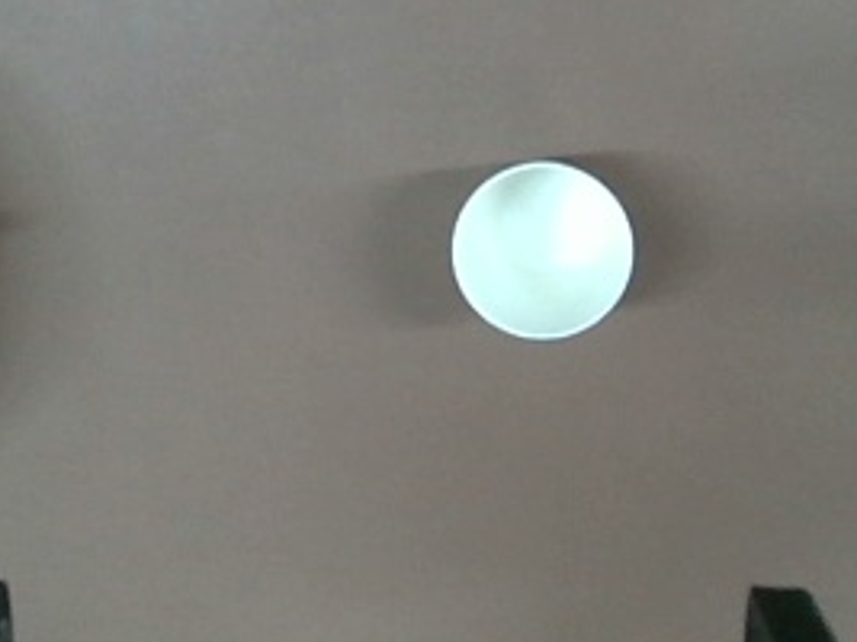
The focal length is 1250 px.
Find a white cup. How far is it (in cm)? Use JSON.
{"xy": [544, 235], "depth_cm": 60.5}
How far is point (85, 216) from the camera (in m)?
0.623
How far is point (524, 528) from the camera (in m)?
0.641
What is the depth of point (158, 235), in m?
0.623
